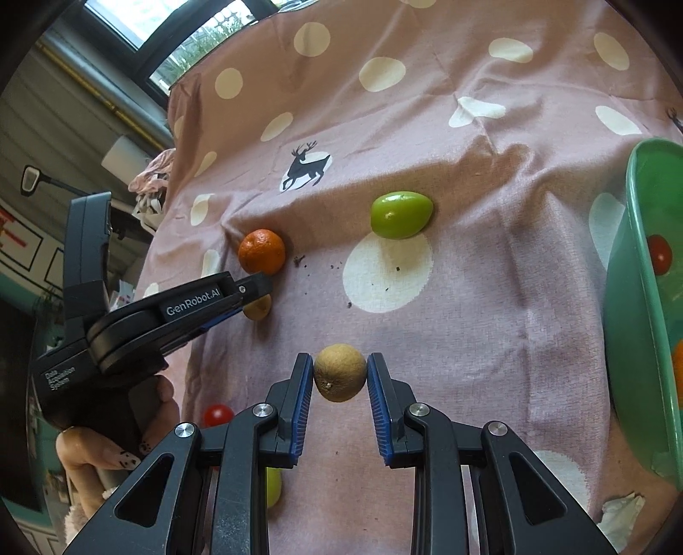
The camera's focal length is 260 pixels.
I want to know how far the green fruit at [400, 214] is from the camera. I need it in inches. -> Roughly 7 inches.
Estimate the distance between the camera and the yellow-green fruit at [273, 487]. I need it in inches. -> 5 inches, roughly.
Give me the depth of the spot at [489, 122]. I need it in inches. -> I'd say 6 inches.
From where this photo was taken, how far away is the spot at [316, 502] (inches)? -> About 5 inches from the camera.
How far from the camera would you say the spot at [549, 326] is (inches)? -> Close to 4 inches.
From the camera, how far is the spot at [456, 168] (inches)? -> I'd say 6 inches.
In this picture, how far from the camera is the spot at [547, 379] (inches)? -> About 4 inches.
